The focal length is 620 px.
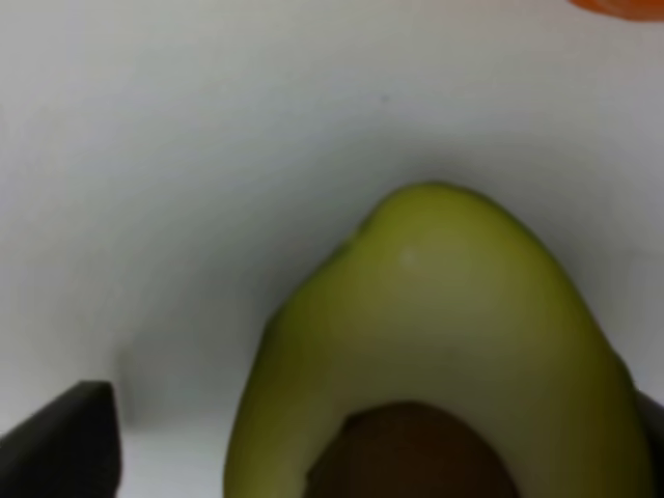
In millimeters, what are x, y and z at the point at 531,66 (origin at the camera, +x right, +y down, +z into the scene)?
(34, -32, 109)

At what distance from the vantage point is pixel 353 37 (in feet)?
0.353

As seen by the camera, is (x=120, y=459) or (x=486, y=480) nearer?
(x=486, y=480)

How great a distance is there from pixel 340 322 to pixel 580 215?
5.5 centimetres

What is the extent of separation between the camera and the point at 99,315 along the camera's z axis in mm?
125

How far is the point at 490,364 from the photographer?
93 mm

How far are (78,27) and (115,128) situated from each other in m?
0.017

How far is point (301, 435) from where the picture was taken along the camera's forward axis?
97 mm

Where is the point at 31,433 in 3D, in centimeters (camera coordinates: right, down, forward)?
(-4.5, 2.7, 9.6)

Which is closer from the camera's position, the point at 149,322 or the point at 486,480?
the point at 486,480

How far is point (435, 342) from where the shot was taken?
92 millimetres

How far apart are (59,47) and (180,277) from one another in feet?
0.150

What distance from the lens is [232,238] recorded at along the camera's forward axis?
0.393 feet

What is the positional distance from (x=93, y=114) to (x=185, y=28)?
0.074 feet

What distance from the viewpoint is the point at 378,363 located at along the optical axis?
9.4cm

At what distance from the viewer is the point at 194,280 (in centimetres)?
12.3
